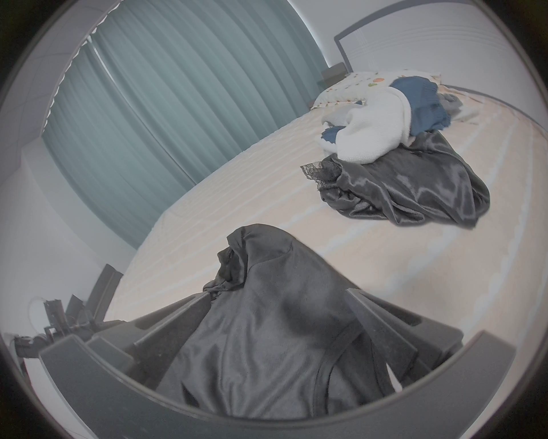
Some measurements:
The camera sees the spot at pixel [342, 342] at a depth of 0.095 metres.
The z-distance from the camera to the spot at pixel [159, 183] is 1.334 metres.
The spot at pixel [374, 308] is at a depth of 0.060 metres.
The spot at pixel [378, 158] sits 0.168 metres from the camera.
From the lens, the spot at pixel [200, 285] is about 0.244 metres away.
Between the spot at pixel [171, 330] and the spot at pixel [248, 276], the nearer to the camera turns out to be the spot at pixel [171, 330].
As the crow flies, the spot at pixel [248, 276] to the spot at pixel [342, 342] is 0.137 metres.
